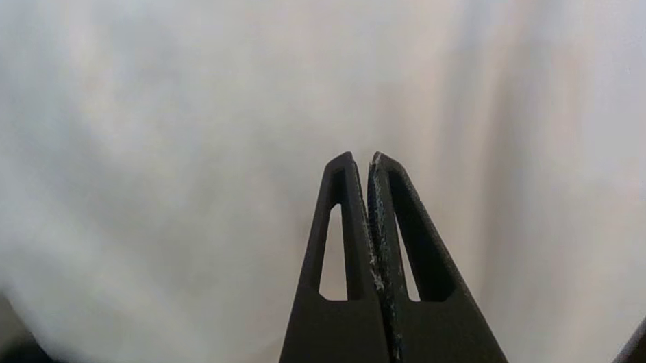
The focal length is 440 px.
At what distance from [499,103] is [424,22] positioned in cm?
3.8

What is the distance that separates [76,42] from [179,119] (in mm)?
44

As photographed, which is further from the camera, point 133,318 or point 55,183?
point 133,318

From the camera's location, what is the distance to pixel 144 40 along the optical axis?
0.15 metres

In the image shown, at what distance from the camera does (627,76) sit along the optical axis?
0.14 m

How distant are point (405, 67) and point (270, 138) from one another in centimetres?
5.4

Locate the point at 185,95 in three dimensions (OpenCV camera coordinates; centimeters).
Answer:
(-4.9, -3.1, 16.0)

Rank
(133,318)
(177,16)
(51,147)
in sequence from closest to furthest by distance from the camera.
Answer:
(177,16) → (51,147) → (133,318)

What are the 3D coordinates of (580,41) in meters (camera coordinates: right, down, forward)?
(0.083, -0.045, 0.140)

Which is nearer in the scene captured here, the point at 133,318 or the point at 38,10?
the point at 38,10

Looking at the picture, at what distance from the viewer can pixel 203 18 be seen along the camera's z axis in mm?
151

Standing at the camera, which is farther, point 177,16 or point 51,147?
point 51,147

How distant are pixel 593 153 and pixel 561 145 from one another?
0.01m

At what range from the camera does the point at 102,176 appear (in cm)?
18.3

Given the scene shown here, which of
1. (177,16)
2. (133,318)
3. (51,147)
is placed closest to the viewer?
(177,16)

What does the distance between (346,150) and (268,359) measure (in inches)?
5.58

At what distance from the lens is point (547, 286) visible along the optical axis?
0.18 meters

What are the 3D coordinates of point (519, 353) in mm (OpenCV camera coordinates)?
(87, 77, 193)

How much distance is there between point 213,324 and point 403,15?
0.571ft

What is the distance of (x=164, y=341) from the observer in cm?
24.5

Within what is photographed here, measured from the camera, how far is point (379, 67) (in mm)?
149

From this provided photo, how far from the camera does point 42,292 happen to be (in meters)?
0.23

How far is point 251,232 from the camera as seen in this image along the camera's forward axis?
185 mm
